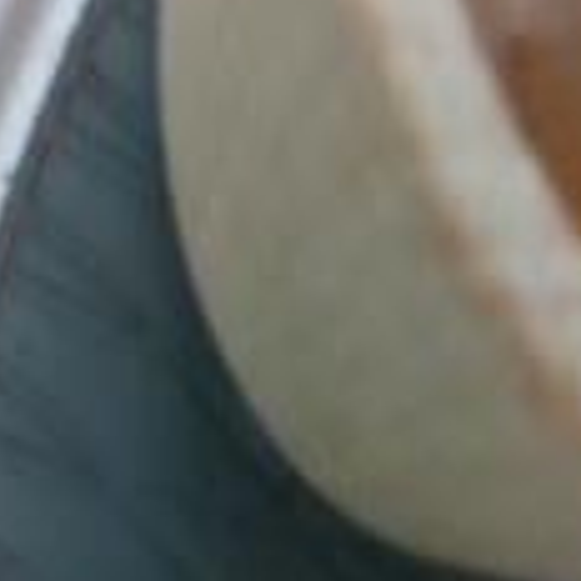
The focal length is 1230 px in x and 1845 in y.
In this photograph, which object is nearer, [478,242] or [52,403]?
[478,242]

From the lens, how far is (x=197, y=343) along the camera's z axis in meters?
0.12

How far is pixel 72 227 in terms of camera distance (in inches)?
4.51

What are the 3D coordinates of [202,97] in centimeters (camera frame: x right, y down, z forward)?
(-0.6, -0.8, 7.9)

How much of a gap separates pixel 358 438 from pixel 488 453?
1.8 centimetres

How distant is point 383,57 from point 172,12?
4.3cm

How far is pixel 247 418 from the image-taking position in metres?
0.12

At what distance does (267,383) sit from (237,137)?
0.070 ft

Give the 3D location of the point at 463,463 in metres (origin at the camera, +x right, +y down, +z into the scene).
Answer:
(0.009, 0.006, 0.063)

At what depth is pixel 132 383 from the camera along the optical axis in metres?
0.12

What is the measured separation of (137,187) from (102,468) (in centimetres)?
1.8

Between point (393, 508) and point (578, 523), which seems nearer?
point (578, 523)

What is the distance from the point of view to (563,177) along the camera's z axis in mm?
110

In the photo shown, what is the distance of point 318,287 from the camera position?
67 mm

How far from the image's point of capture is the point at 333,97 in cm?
5.5

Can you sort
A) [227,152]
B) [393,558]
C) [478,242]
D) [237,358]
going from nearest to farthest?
1. [478,242]
2. [227,152]
3. [237,358]
4. [393,558]

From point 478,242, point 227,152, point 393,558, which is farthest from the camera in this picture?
point 393,558

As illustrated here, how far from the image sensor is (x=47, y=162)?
0.374ft

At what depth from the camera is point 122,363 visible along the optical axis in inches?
4.51

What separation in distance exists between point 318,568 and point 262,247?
47 mm

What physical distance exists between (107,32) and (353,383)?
54mm

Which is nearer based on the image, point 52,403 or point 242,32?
point 242,32

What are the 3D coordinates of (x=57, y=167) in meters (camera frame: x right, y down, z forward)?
(-0.022, -0.008, 0.114)
